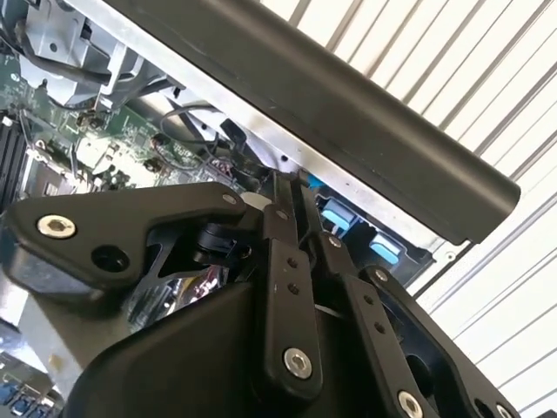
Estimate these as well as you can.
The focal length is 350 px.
Compute the depth of the surface at (285, 114) in camera coordinates. (Unit: inches)

6.3 inches.

So how far away from us is the surface at (474, 229) in this picture? (Unit: inches)

6.2 inches.

Depth of the surface at (502, 311) from the viewer? (Unit: inches)

13.5 inches.

What's the depth of the surface at (283, 29) in this frame? (Unit: inches)

5.9 inches.

Where along the depth axis is the surface at (53, 289), counting from the camera? (Unit: inches)

2.6 inches.

Say whether the surface at (419, 393) is located less than 3.6 inches from the camera that shot this. Return a boolean.

True

Range to the surface at (548, 303)? (Unit: inches)

13.0 inches.

how far between the surface at (285, 114) and the surface at (419, 393)
(Unit: inches)

4.8 inches.

